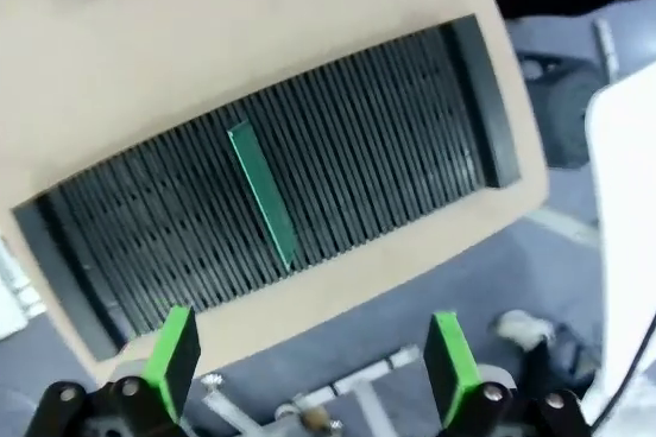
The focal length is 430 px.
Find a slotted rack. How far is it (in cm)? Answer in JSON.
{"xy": [401, 131], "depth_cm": 40.2}
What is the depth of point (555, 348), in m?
1.696
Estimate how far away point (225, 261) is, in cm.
40.3
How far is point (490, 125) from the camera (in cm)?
39.3
